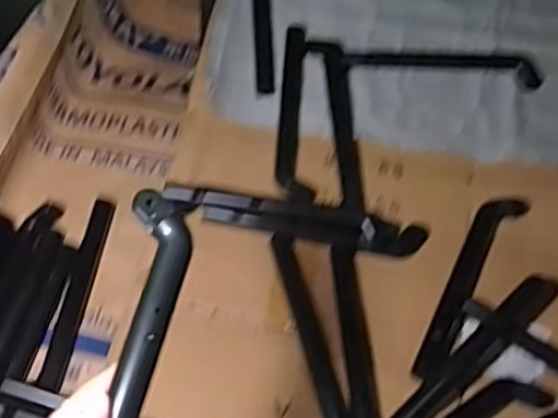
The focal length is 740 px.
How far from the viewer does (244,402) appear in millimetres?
717

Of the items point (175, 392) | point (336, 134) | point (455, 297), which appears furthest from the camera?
point (336, 134)

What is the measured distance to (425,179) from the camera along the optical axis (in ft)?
2.861

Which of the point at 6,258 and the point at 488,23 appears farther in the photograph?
the point at 488,23

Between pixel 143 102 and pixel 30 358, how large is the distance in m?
0.373

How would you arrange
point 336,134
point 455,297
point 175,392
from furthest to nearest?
1. point 336,134
2. point 455,297
3. point 175,392

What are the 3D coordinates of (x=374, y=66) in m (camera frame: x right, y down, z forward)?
(0.118, -0.179, 0.929)

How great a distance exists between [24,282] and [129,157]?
0.679 feet

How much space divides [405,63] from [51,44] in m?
0.430

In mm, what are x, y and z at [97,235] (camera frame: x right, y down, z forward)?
(-202, 29, 811)

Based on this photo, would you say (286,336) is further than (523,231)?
No

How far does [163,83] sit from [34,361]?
0.416 metres

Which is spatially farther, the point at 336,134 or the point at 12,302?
the point at 336,134

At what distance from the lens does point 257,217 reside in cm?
82.0

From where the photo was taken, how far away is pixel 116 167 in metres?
0.869

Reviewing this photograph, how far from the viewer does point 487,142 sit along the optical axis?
0.885 m

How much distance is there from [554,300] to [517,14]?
14.58 inches

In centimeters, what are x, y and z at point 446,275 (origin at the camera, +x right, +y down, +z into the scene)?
(18.0, 7.2, 80.9)

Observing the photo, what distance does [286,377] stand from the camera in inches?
29.02

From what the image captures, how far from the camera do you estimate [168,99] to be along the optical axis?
37.78 inches

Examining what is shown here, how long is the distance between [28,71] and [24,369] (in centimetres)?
31.4

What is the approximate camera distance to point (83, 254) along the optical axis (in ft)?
2.604

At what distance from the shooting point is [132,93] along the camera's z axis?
0.955 meters
